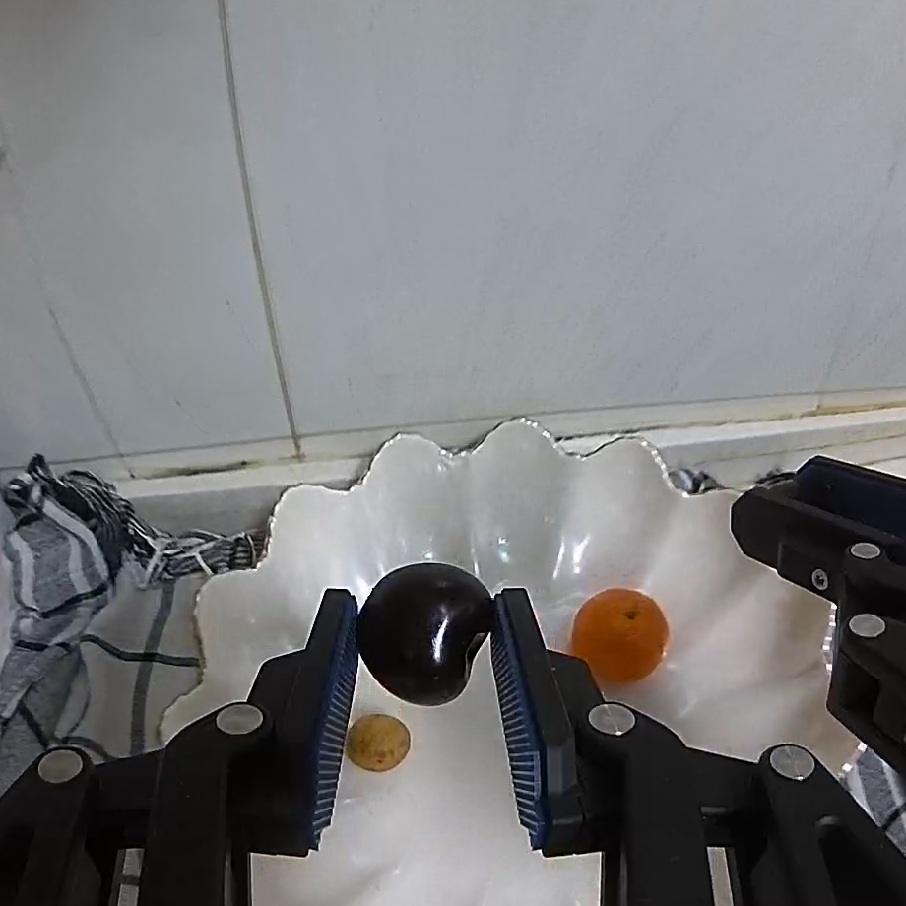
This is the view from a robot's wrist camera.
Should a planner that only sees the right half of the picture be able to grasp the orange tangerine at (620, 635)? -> Yes
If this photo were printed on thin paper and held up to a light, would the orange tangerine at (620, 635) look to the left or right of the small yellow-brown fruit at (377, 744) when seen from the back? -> Left
